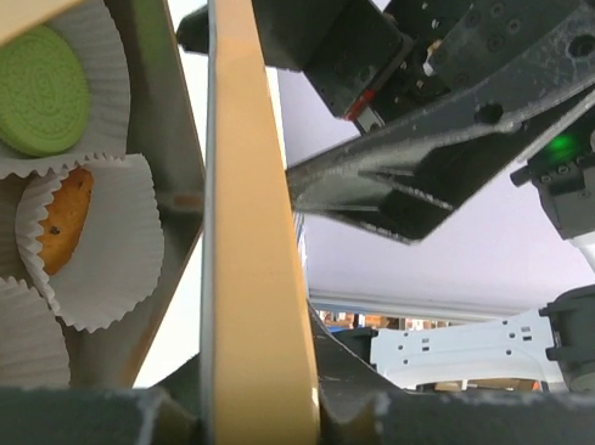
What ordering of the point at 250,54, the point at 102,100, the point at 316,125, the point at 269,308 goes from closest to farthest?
the point at 269,308
the point at 250,54
the point at 102,100
the point at 316,125

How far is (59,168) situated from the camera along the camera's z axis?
0.153m

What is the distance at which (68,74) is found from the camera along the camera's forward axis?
175mm

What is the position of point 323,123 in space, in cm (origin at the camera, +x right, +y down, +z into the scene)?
(3.8, -14.7, 72.1)

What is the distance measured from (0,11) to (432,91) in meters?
0.174

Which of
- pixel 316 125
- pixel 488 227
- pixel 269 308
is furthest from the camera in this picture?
pixel 488 227

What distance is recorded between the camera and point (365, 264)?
92.2 cm

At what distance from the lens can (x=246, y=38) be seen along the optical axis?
12.0cm

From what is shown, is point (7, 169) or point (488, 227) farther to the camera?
point (488, 227)

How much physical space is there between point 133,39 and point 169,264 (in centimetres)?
9.4

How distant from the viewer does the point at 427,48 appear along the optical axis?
226 millimetres

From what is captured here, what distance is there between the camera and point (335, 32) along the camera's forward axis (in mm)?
241

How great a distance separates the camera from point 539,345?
470mm

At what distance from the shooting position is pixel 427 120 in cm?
16.8

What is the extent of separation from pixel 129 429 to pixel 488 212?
0.836 m

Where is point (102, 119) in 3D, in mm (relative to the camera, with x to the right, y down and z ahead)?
(-81, -42, 196)

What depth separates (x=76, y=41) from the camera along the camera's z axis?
176 millimetres

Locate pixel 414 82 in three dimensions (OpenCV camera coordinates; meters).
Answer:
(0.056, -0.067, 0.232)

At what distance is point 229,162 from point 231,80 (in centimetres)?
2.9

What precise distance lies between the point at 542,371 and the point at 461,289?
0.478 meters

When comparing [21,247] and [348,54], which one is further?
[348,54]

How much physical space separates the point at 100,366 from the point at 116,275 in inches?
1.69

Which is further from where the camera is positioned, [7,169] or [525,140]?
[525,140]
